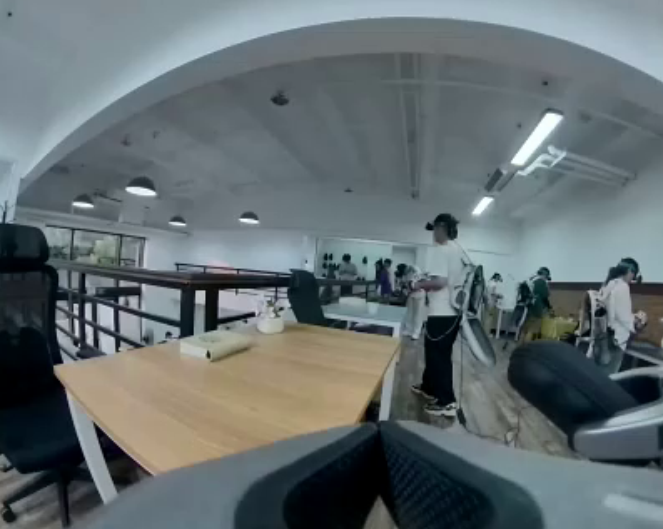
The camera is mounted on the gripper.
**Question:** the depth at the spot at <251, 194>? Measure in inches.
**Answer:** 251.9

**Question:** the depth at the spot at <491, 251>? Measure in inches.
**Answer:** 197.5

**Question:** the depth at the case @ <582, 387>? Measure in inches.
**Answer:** 4.5

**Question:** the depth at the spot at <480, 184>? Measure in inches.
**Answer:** 181.5

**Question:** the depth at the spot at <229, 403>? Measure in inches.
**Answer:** 20.5

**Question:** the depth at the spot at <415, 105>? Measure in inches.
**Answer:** 122.6

